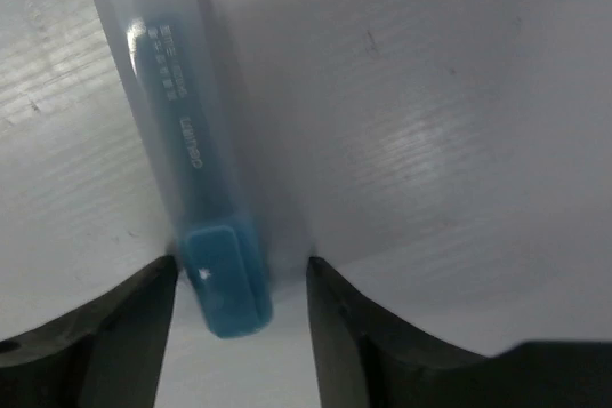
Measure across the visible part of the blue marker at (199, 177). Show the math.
Physical size ≈ 9.5 cm
Opposite edges: (154, 20), (244, 334)
Size in the image = √((244 - 154)² + (334 - 20)²) = 327 px
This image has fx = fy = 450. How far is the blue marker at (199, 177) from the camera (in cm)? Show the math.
Distance from the camera = focal length × physical size / size in the image = 450 × 9.5 / 327 = 13.1 cm
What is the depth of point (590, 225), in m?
0.142
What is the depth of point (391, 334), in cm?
8.2
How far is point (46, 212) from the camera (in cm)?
13.8
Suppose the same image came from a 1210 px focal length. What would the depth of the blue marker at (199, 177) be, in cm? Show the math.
Distance from the camera = focal length × physical size / size in the image = 1210 × 9.5 / 327 = 35.2 cm
